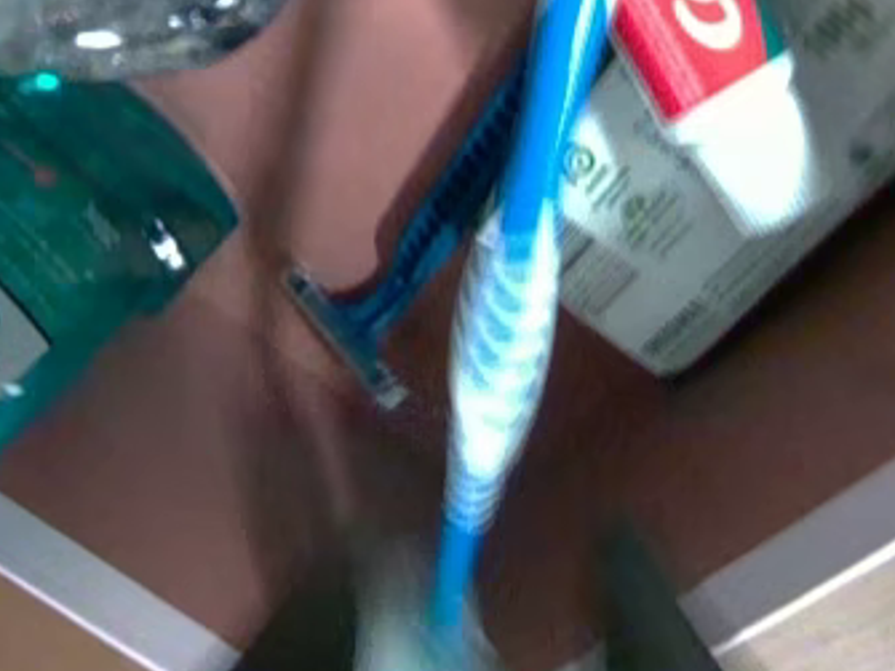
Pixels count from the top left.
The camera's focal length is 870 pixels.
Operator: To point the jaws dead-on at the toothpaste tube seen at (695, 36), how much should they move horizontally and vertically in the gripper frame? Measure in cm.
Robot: 3.6 centimeters to the right, 4.6 centimeters up
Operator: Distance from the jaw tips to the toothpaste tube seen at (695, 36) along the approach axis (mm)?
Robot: 59 millimeters
